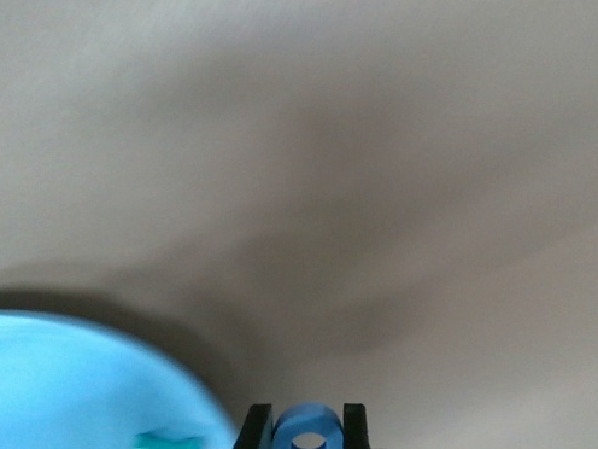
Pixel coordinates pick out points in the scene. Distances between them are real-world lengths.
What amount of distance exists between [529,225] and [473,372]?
0.089 meters

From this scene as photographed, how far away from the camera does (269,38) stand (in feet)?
0.608

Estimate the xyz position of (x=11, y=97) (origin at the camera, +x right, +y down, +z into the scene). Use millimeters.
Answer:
(-108, -47, 187)

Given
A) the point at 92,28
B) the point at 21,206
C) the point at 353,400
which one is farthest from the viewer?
the point at 353,400

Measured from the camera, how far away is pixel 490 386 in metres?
0.254

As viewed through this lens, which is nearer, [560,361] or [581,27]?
[581,27]

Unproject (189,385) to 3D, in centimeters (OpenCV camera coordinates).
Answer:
(-5.0, 7.5, 21.7)

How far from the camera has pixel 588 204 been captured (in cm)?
21.9

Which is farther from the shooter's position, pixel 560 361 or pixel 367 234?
pixel 560 361

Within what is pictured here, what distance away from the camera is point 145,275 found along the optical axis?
21.5cm

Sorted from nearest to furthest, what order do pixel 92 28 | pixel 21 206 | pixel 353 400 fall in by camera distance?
1. pixel 92 28
2. pixel 21 206
3. pixel 353 400

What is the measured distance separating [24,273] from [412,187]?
6.88 inches

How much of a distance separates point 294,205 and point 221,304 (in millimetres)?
60

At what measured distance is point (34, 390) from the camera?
0.739ft

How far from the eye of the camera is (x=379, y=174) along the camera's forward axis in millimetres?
207

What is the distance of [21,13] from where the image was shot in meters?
0.178

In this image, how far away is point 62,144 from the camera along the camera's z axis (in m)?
0.194

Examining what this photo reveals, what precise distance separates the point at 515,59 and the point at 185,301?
0.180 m

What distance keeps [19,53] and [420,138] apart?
157 millimetres

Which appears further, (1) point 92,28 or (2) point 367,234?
(2) point 367,234

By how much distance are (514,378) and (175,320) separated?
189 mm

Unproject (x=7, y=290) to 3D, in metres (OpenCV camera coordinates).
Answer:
(-0.128, 0.029, 0.213)

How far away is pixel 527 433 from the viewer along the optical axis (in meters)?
0.270
